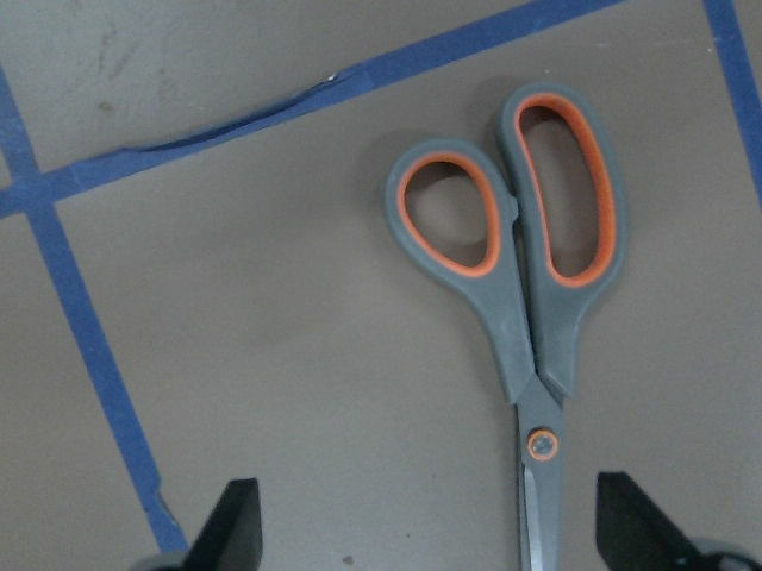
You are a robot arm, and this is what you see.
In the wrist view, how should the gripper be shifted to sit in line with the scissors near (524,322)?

Correction is 1.4 inches right and 1.7 inches up.

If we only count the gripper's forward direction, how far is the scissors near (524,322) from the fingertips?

1.1 inches forward.

